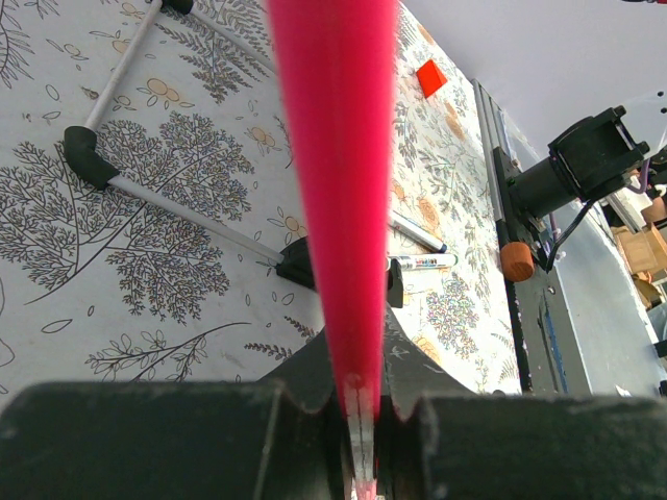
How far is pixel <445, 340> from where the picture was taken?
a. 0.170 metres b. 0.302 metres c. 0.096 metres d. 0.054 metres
b
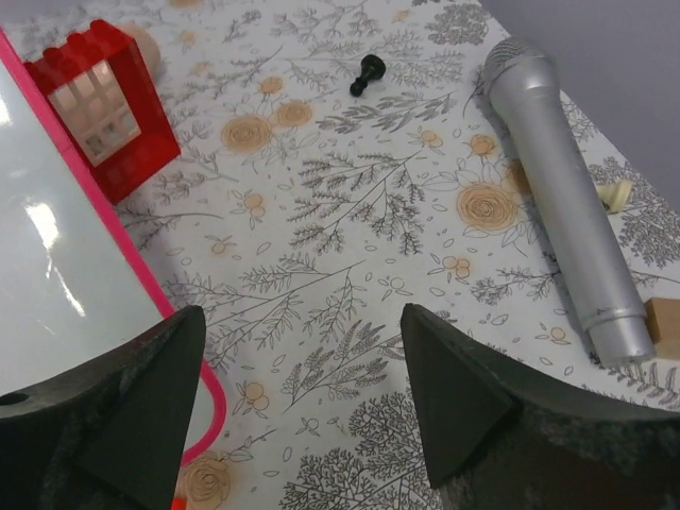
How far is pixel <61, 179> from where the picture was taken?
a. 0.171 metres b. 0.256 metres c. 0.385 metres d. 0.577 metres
a
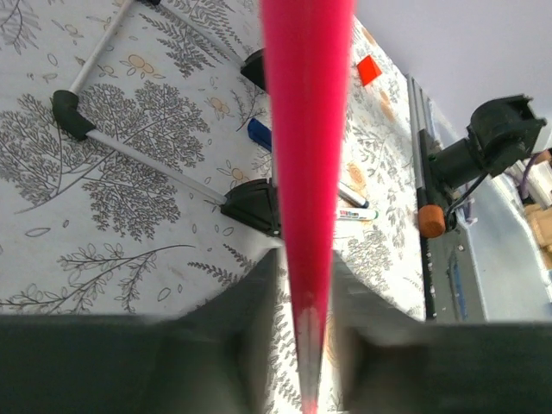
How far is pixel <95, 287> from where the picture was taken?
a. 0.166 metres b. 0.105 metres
a
